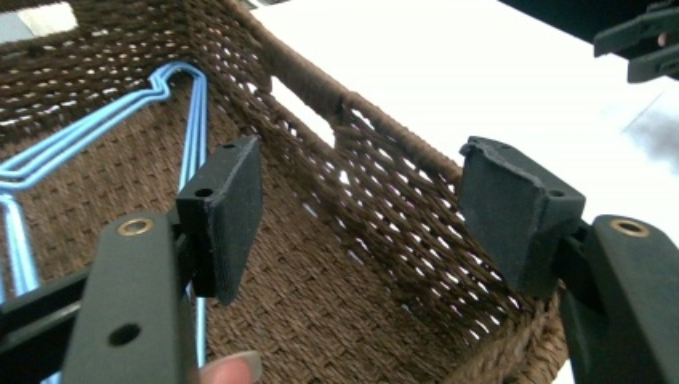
Check which of point <181, 207> and point <273, 183> is farther from the camera.
=> point <273, 183>
Check which of point <503, 160> and point <641, 29> is farther from the camera.
=> point <641, 29>
Check which of point <494, 24> and point <618, 88> is farther from the camera.
=> point <494, 24>
Distance of point <503, 160> relative to point <273, 183>? Report lengths in inches. Number only.
=> 8.6
How much distance separates the camera from point <101, 269>? Report lengths in inches. Number only.
=> 2.4
